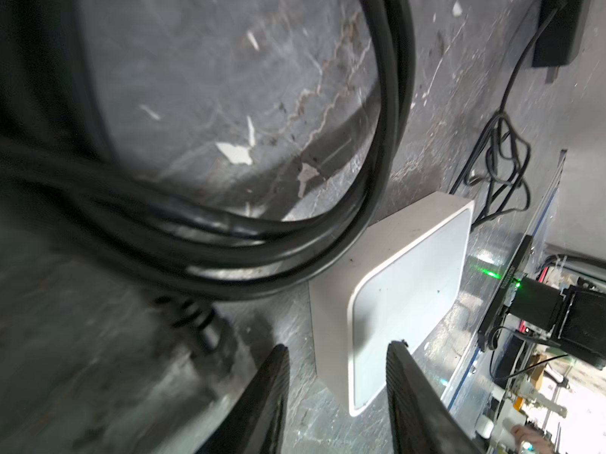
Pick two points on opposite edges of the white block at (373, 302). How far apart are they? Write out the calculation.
Actual size ~ 11.0 cm
Opposite edges: (316, 370), (462, 198)
Apparent size = sqrt((462 - 316)**2 + (370 - 198)**2) = 226 px
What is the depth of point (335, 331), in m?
0.094
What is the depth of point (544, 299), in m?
0.374
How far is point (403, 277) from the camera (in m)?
0.107
